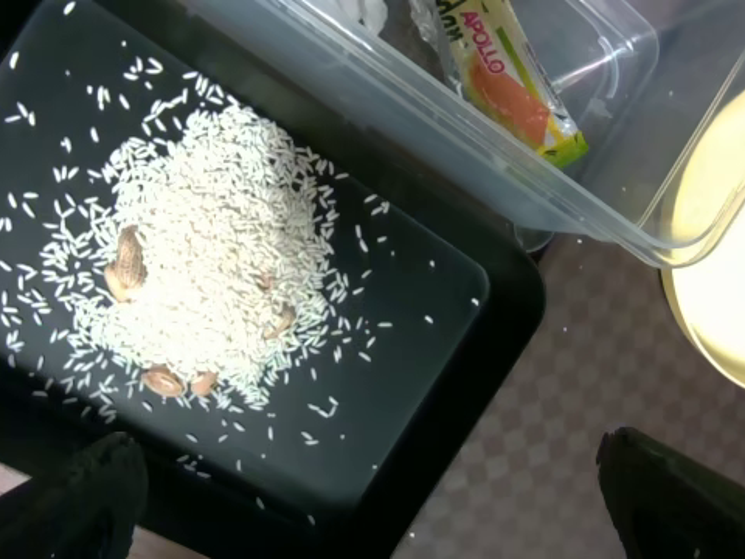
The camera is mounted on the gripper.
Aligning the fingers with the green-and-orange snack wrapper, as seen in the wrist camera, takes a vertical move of 0.053 meters up.
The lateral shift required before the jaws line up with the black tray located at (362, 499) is 0.003 meters to the left.
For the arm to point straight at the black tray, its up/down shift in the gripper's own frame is 0.149 meters down.
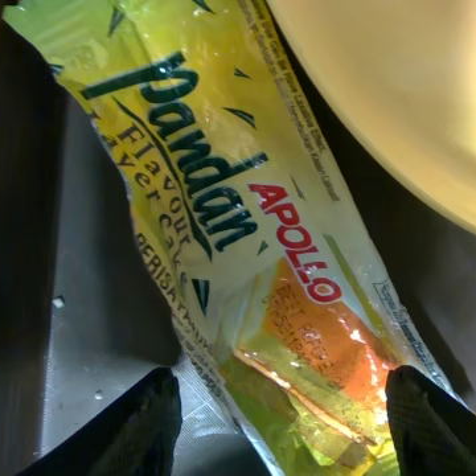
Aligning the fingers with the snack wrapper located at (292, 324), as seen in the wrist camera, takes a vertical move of 0.011 meters up.
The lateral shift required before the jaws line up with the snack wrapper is 0.004 meters to the right.
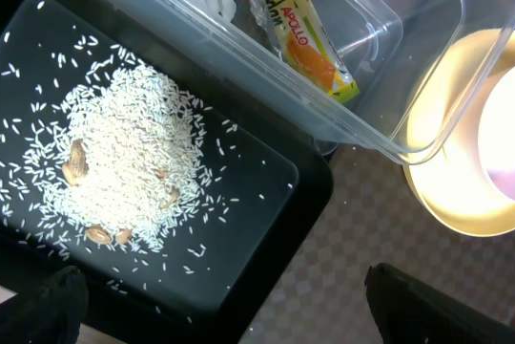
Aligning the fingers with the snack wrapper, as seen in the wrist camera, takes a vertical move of 0.056 meters up.
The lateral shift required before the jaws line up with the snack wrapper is 0.063 meters to the right.
